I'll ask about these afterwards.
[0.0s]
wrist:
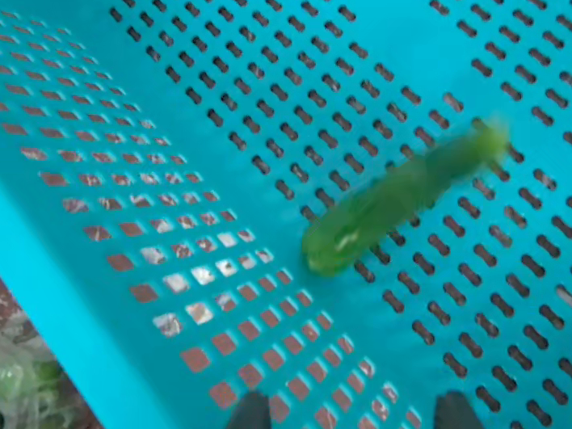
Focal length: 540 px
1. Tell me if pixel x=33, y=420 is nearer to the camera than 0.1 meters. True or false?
false
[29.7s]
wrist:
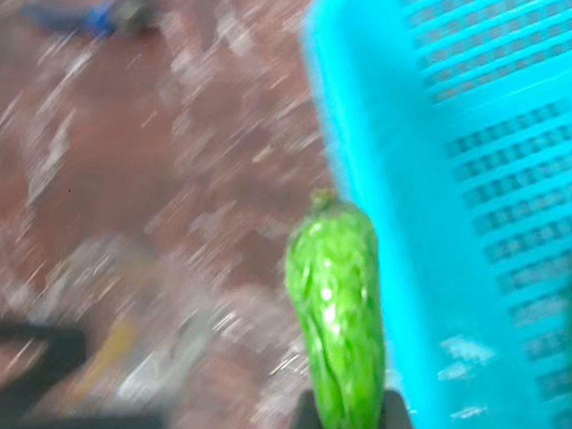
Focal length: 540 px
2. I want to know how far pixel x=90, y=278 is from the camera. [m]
roughly 0.379 meters
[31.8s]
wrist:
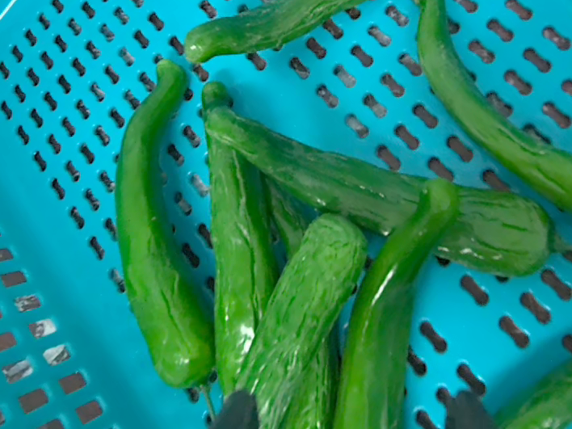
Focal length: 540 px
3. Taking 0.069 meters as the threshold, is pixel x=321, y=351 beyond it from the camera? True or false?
true
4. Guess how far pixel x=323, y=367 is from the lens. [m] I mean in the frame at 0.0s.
roughly 0.182 meters
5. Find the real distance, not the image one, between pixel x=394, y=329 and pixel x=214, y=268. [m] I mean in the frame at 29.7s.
roughly 0.179 meters
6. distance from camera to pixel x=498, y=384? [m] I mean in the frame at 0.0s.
roughly 0.203 meters
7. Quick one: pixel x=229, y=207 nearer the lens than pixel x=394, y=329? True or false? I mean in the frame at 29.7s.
false
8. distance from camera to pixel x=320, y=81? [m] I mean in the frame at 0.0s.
roughly 0.232 meters
